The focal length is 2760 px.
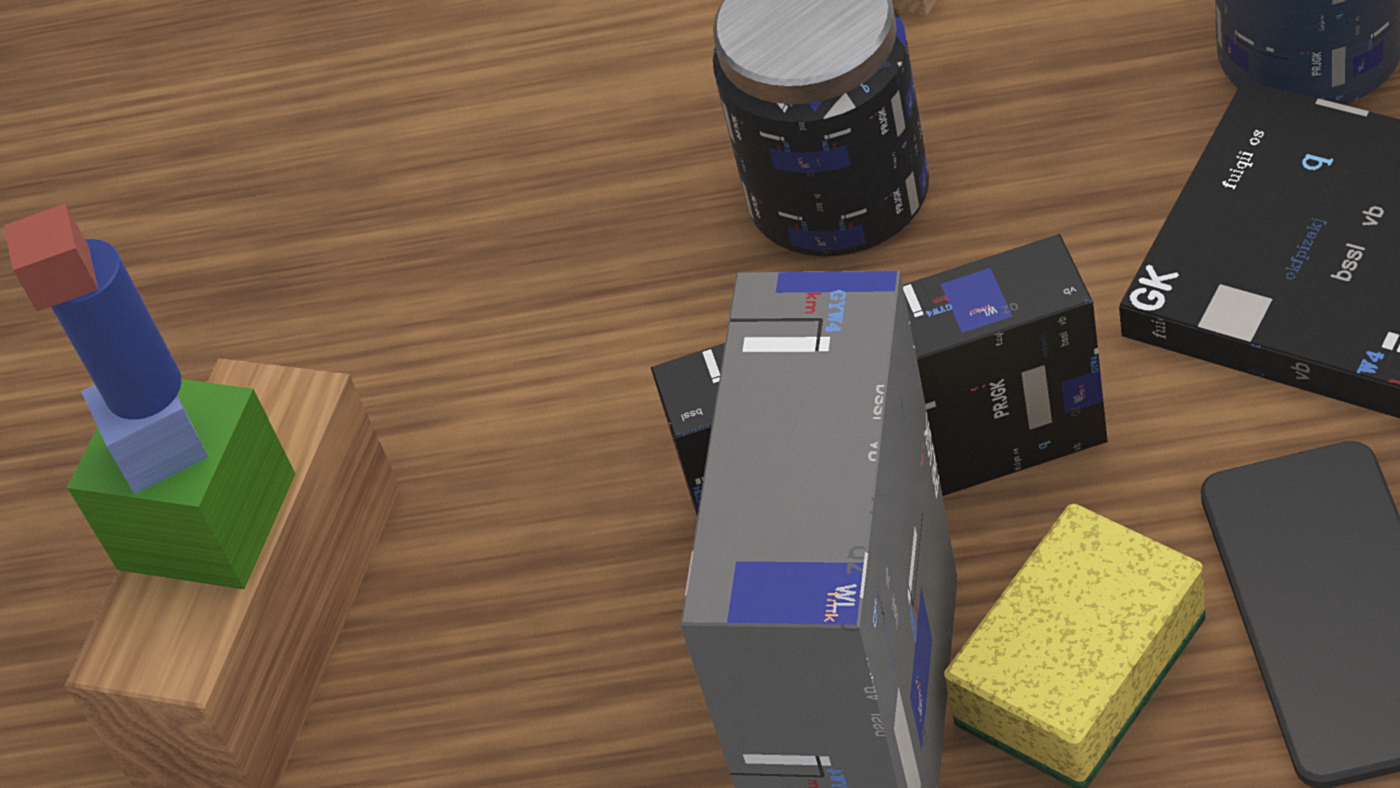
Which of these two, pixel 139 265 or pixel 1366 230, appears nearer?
pixel 1366 230

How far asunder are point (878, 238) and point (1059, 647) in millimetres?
246

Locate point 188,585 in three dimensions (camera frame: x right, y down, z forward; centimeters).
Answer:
(-19.8, 7.4, 106.6)

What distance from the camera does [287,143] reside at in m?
1.322

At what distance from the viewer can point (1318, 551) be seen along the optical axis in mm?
1071

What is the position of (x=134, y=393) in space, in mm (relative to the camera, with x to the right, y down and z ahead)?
(-204, 0, 995)

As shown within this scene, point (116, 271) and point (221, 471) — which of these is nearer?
point (116, 271)

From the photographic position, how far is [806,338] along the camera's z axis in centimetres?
94.1

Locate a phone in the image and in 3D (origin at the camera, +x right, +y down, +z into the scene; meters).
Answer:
[1319,602], at (0.237, 0.080, 1.057)

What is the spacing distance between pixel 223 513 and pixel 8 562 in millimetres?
201

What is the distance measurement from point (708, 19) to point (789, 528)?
48.4 centimetres

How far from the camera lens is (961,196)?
1.226 m

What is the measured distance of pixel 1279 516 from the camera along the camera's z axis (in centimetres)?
108.4

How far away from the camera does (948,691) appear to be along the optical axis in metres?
1.042

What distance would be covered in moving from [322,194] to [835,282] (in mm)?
414

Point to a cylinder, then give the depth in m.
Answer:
[120,340], 0.974 m

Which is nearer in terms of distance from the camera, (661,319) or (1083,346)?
(1083,346)

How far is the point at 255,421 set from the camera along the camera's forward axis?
1052 mm

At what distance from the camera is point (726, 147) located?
1269mm
